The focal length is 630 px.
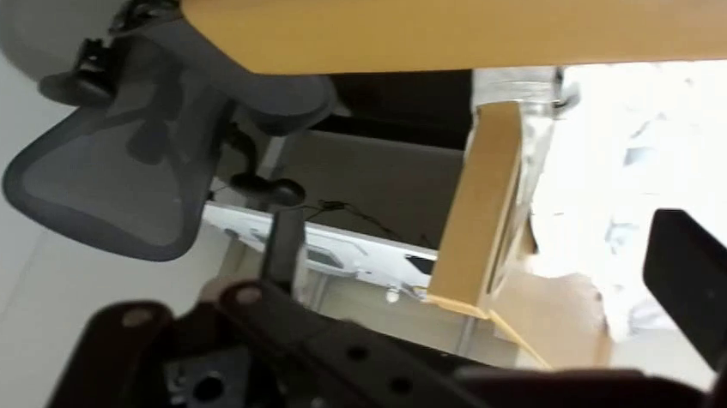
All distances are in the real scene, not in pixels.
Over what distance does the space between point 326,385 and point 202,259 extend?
2.54 meters

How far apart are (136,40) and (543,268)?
3.456 ft

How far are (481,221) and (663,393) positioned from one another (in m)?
0.62

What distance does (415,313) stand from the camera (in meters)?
2.35

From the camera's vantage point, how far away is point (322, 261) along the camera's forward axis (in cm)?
249.5

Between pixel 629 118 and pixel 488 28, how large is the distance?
405mm

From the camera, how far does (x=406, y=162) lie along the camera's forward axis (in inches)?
97.27

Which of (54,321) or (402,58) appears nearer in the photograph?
(402,58)

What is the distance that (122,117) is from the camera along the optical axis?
4.882ft

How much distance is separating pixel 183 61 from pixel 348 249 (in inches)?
35.48

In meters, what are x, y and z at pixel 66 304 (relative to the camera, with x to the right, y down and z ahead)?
(-0.963, 0.326, 2.060)

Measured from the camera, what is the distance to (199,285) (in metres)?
2.53

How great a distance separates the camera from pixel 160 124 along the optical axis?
1.56 m

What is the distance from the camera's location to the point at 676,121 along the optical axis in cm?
81.0

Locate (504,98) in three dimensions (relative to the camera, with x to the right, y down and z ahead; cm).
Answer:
(17.2, -13.0, 76.3)

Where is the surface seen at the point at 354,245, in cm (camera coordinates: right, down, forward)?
(-3.1, 13.4, 206.1)

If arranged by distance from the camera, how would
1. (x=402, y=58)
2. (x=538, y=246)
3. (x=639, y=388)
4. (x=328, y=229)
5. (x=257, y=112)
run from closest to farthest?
(x=639, y=388)
(x=402, y=58)
(x=538, y=246)
(x=257, y=112)
(x=328, y=229)

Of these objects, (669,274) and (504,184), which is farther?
(504,184)

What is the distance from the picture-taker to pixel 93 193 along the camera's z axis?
1.56m

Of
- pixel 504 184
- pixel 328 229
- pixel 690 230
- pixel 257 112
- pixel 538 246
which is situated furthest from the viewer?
pixel 328 229

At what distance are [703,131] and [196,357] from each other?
0.85 metres

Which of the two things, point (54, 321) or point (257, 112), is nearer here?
point (257, 112)

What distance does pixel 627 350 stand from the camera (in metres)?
1.90
